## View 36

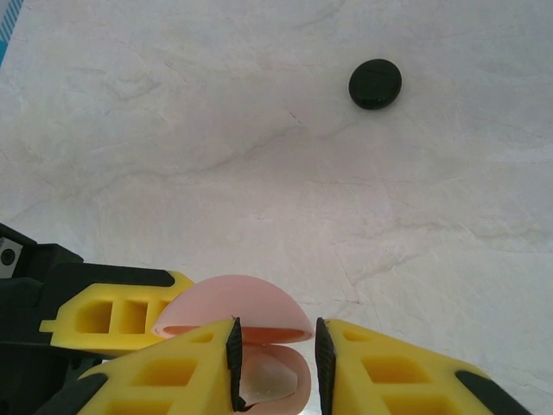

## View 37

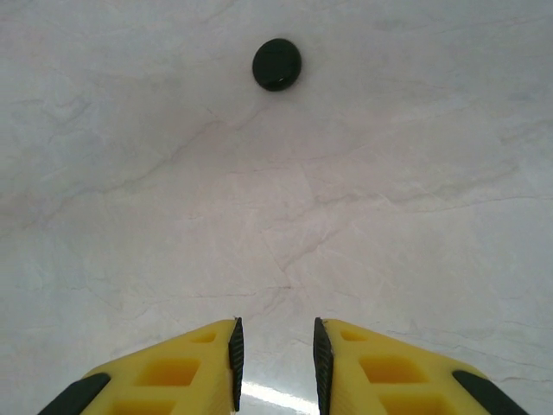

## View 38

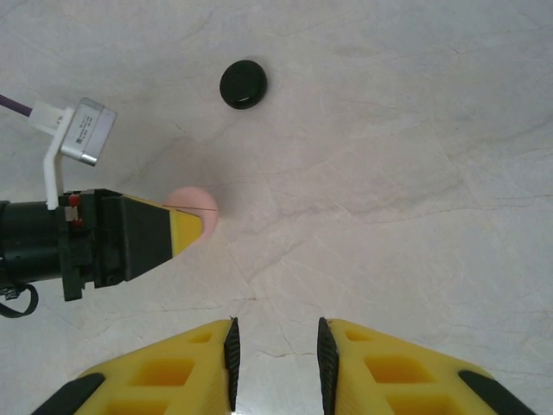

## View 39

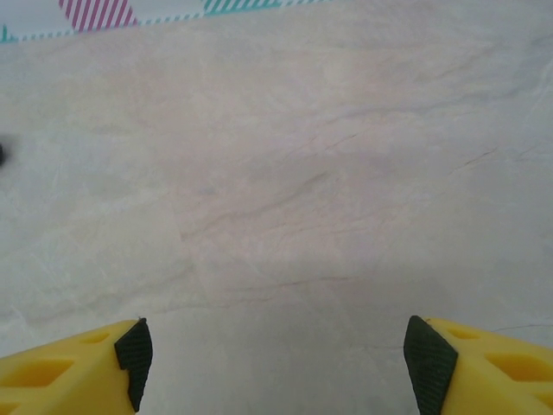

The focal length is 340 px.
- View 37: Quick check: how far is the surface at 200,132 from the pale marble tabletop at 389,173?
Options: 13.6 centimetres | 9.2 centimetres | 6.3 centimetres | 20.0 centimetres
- 20.0 centimetres
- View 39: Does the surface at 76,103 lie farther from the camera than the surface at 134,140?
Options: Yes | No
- Yes
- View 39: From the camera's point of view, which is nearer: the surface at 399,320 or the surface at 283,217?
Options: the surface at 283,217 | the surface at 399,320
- the surface at 399,320
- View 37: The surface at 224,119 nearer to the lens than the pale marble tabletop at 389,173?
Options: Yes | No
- No
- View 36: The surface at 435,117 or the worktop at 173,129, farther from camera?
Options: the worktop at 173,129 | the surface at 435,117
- the worktop at 173,129
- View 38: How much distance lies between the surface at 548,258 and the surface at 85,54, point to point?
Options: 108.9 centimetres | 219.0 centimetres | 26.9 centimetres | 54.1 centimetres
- 54.1 centimetres
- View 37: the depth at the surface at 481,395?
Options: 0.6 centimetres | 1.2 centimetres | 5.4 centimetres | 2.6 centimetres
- 5.4 centimetres
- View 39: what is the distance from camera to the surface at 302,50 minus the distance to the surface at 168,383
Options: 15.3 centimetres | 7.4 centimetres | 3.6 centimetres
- 15.3 centimetres
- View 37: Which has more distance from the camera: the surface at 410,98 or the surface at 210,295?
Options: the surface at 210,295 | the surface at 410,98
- the surface at 210,295
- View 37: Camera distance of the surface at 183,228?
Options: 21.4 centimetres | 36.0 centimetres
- 36.0 centimetres
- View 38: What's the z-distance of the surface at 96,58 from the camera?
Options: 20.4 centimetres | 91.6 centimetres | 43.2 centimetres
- 43.2 centimetres
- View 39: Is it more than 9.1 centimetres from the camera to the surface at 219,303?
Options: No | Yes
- Yes
